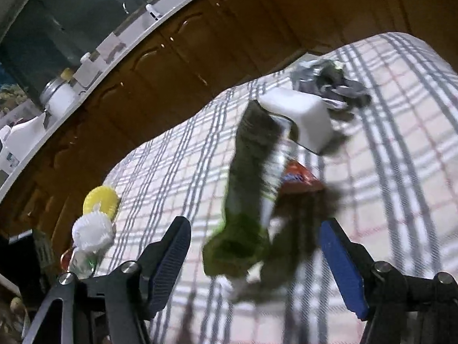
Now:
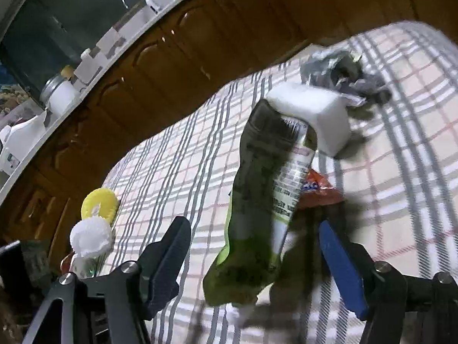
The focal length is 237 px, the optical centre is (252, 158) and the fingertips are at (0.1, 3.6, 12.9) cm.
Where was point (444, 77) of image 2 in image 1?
[419, 82]
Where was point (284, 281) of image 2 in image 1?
[272, 260]
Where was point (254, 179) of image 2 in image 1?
[246, 165]
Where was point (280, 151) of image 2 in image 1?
[268, 143]
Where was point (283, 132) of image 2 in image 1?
[270, 127]
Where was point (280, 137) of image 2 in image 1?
[268, 131]
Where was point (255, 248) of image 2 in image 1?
[248, 233]
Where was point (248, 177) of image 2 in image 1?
[242, 163]
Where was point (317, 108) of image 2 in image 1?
[302, 109]
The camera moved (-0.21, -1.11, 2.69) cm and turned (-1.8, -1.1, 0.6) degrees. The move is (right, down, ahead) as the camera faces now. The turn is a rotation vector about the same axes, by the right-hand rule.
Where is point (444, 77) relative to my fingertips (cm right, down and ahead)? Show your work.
Match in image 1: (419, 82)
Lens distortion: too large to triangulate
Depth: about 14.6 cm
Right of the camera: about 16.8 cm
Down from the camera: about -7.1 cm
From the fingertips = (right, down, depth) - fingertips = (16.8, -7.1, 14.6) - (0.1, 3.6, 12.9) = (16.7, -10.7, 1.7) cm
Between the fingers? no
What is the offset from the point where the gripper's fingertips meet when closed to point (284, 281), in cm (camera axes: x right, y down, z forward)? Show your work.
Match in image 1: (272, 260)
Lens distortion: too large to triangulate
Depth: about 14.2 cm
Right of the camera: about 2.1 cm
Down from the camera: about 8.2 cm
From the fingertips = (right, down, depth) - fingertips = (2.1, 8.2, 14.2) - (0.1, 3.6, 12.9) = (2.0, 4.6, 1.3) cm
Between the fingers? no
